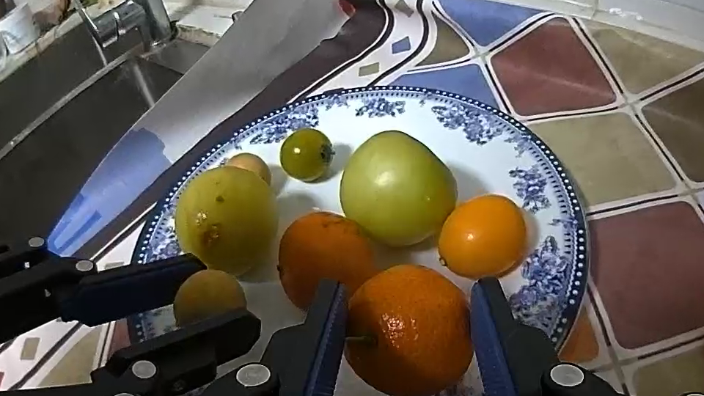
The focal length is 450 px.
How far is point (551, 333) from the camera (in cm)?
15.2
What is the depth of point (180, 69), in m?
0.43
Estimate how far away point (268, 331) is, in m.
0.18
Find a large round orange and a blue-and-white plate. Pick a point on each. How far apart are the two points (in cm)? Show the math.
Large round orange: pixel (322, 244), depth ≈ 16.4 cm
Blue-and-white plate: pixel (489, 151), depth ≈ 23.3 cm
Offset across the image ≈ 8.3 cm
Depth offset = 23.3 − 16.4 = 6.9 cm
Straight-line distance = √(offset across the image² + depth offset²) = √(8.3² + 6.9²) = 10.8 cm
